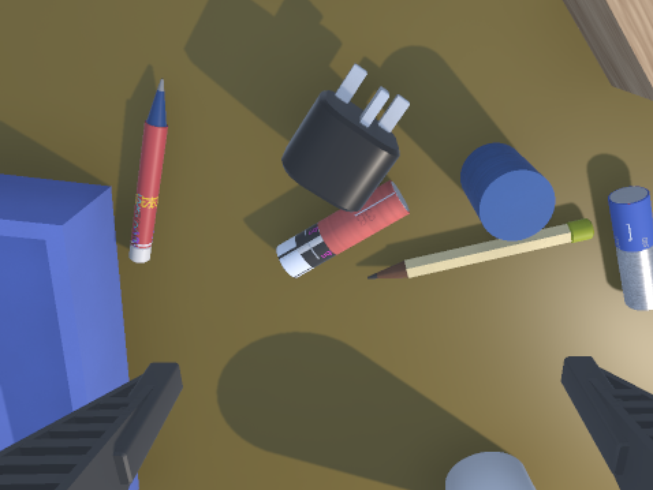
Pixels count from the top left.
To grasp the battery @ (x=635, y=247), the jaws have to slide right.
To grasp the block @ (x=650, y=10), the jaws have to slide right.
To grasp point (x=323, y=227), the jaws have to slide left.
